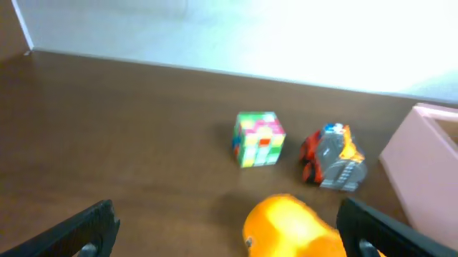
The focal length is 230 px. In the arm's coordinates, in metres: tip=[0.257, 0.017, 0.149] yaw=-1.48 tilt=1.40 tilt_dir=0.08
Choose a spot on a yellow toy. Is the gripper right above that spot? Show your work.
Yellow toy: at (290, 228)
Where the gripper would land: below the picture
Offset right in the picture ≈ 0.067 m
Offset up in the picture ≈ 0.058 m
Picture right, in the arm's axes = (cos(yaw), sin(yaw)) = (cos(-1.48), sin(-1.48)) = (0.091, -0.996)
Picture up, in the arm's axes = (-sin(yaw), cos(yaw)) = (0.996, 0.091)
Move = offset right × picture right + offset up × picture up = 0.067 × (0.091, -0.996) + 0.058 × (0.996, 0.091) = (0.064, -0.061) m
New position = tip + move = (0.257, 0.017) + (0.064, -0.061) = (0.321, -0.044) m
Length of the move = √(0.064² + (-0.061)²) = 0.088 m
Lined up (within 0.02 m)? 0.088 ≥ 0.02, so no
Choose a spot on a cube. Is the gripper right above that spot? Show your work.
Cube: at (258, 139)
Where the gripper would land: below the picture
Offset right in the picture ≈ 0.051 m
Offset up in the picture ≈ 0.191 m
Picture right, in the arm's axes = (cos(yaw), sin(yaw)) = (cos(-1.48), sin(-1.48)) = (0.091, -0.996)
Picture up, in the arm's axes = (-sin(yaw), cos(yaw)) = (0.996, 0.091)
Move = offset right × picture right + offset up × picture up = 0.051 × (0.091, -0.996) + 0.191 × (0.996, 0.091) = (0.195, -0.033) m
New position = tip + move = (0.257, 0.017) + (0.195, -0.033) = (0.452, -0.016) m
Length of the move = √(0.195² + (-0.033)²) = 0.198 m
Lined up (within 0.02 m)? 0.198 ≥ 0.02, so no
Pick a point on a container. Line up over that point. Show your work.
Container: at (422, 168)
Where the gripper would land: below the picture
Offset right in the picture ≈ 0.258 m
Offset up in the picture ≈ 0.153 m
Picture right, in the arm's axes = (cos(yaw), sin(yaw)) = (cos(-1.48), sin(-1.48)) = (0.091, -0.996)
Picture up, in the arm's axes = (-sin(yaw), cos(yaw)) = (0.996, 0.091)
Move = offset right × picture right + offset up × picture up = 0.258 × (0.091, -0.996) + 0.153 × (0.996, 0.091) = (0.176, -0.243) m
New position = tip + move = (0.257, 0.017) + (0.176, -0.243) = (0.433, -0.226) m
Length of the move = √(0.176² + (-0.243)²) = 0.300 m
Lined up to begin with (within 0.02 m)? 0.300 ≥ 0.02, so no
